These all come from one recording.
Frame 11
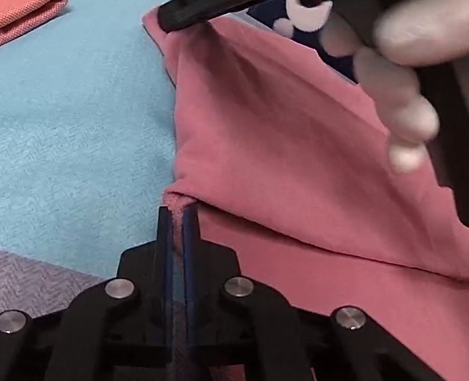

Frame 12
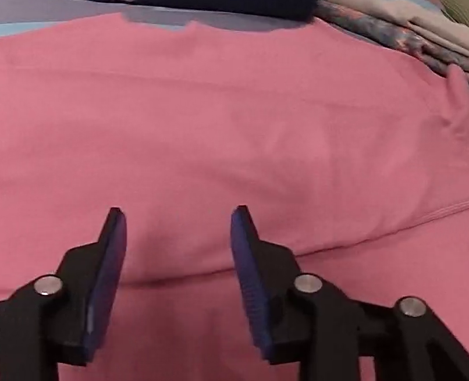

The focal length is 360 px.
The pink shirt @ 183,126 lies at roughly 20.0 centimetres from the camera.
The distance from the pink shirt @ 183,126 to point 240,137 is 3.4 centimetres.
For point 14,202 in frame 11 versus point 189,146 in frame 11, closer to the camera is point 14,202 in frame 11.
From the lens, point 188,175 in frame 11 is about 13.7 centimetres away.
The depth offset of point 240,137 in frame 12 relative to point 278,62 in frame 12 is -5.8 centimetres.
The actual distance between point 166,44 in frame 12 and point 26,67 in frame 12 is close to 10.3 centimetres.
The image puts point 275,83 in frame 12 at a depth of 25.2 centimetres.
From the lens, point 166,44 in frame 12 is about 24.1 centimetres away.
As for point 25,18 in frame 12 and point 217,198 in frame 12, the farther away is point 25,18 in frame 12.
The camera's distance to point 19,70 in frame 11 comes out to 15.9 centimetres.
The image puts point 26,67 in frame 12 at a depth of 19.3 centimetres.
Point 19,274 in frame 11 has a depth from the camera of 10.1 centimetres.
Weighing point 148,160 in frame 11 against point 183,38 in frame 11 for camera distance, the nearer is point 148,160 in frame 11.
